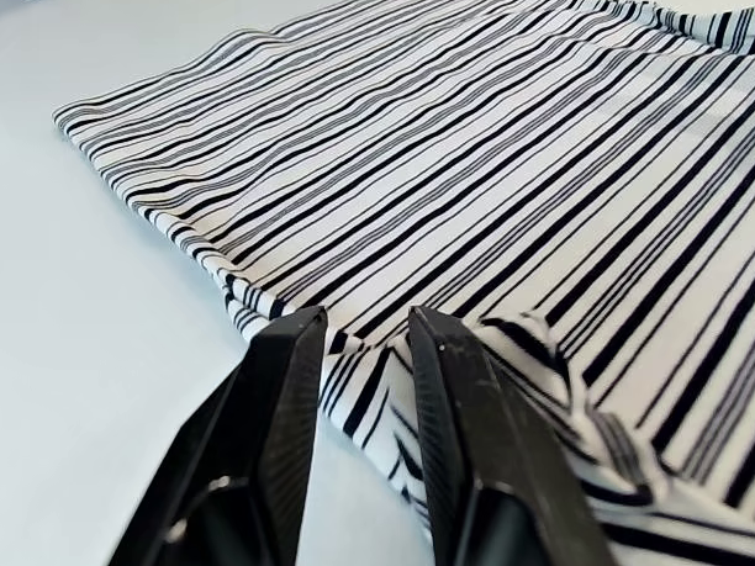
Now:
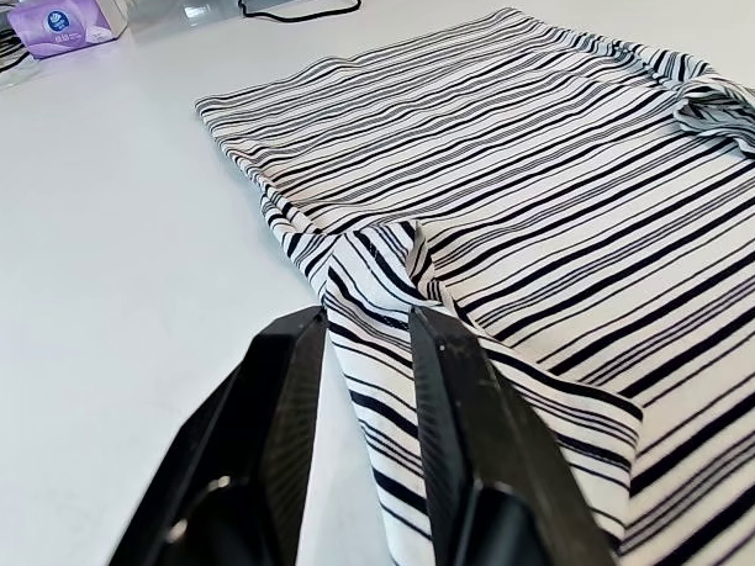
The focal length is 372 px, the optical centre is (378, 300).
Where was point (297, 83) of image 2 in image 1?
[206, 70]
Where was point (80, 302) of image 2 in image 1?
out of view
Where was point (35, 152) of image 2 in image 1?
out of view
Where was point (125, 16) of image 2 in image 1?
out of view
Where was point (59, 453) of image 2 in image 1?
out of view
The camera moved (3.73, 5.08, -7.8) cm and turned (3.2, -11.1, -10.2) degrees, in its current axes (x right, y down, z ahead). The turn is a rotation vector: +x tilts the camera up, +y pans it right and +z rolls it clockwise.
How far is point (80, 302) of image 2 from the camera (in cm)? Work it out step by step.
Same point in image 1: out of view, so can't triangulate
Depth by eye ≈ 18.8 cm
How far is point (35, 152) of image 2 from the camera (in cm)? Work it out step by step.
Same point in image 1: out of view, so can't triangulate
Depth by eye ≈ 31.1 cm
